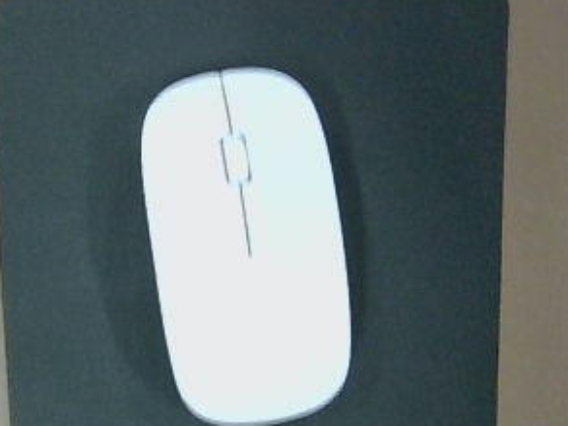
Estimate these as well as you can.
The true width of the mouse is 6 cm.
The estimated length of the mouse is 11 cm.
